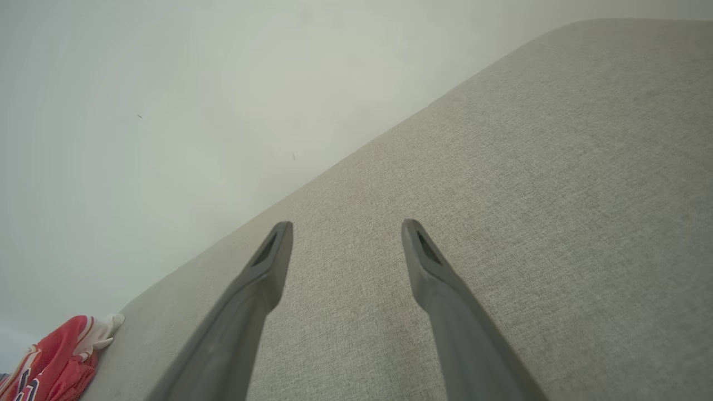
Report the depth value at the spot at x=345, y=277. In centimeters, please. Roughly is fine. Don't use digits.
twenty-three centimetres
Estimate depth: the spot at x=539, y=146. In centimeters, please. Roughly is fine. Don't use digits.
twenty-one centimetres
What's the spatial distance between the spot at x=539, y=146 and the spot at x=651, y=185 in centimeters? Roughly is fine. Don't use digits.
eight centimetres
